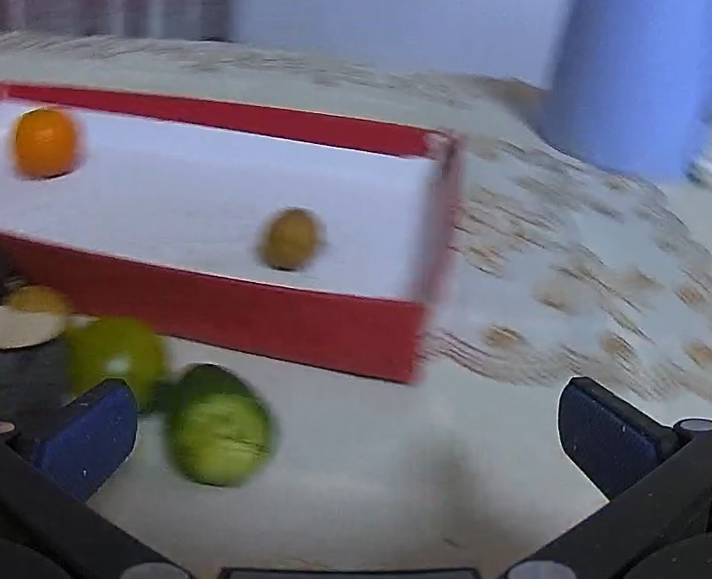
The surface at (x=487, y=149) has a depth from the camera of 47.8 cm.
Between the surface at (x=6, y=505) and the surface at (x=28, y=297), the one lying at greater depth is the surface at (x=28, y=297).
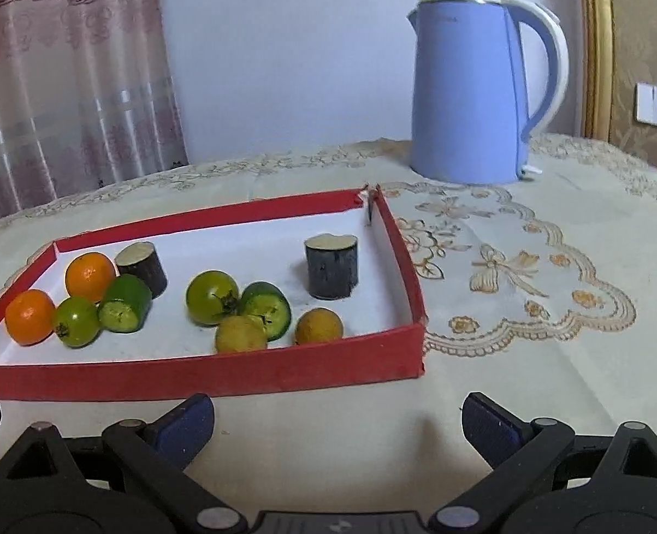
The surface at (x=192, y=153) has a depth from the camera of 133.2 cm.
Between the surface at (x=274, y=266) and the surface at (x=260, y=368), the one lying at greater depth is the surface at (x=274, y=266).
